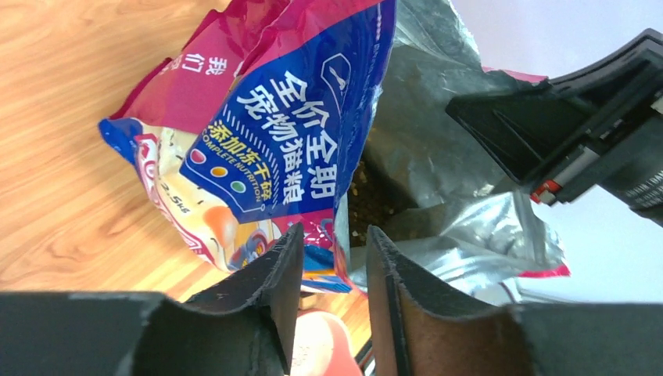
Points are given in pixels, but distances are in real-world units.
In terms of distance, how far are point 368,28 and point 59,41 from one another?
0.327 metres

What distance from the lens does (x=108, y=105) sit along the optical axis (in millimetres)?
329

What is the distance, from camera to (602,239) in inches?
25.60

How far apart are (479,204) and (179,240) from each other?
0.306 meters

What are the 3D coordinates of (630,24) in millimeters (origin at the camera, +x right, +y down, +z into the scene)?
(391, -222, 446)

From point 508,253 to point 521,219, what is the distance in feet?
0.105

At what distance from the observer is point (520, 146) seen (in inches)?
9.09

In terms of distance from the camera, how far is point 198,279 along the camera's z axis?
0.382 metres

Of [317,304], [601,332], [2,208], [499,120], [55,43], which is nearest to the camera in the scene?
[601,332]

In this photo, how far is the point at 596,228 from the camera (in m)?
0.643

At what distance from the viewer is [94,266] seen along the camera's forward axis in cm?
32.3

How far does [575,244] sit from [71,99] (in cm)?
85.9

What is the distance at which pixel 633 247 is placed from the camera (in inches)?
24.43

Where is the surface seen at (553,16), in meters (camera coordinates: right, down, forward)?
(0.318, -0.257, 0.492)

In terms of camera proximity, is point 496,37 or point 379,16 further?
point 496,37

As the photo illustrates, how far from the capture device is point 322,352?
1.489ft

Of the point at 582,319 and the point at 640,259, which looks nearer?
the point at 582,319

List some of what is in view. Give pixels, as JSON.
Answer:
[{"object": "bag", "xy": [368, 197]}]
